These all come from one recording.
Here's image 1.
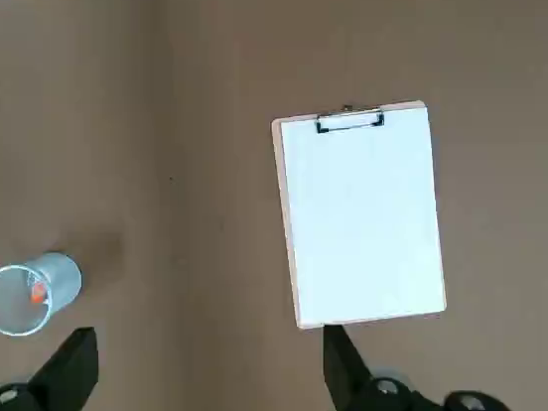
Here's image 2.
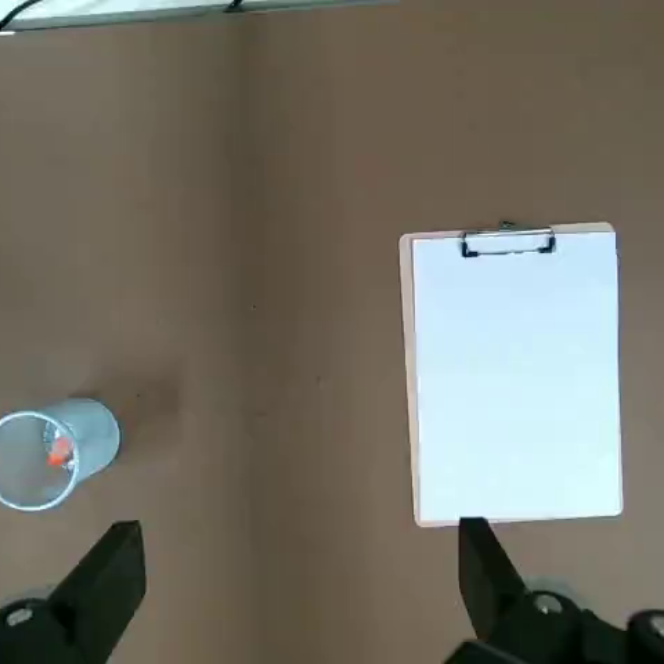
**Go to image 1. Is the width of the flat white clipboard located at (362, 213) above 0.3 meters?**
no

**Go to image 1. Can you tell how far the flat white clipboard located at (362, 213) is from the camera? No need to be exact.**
0.56 meters

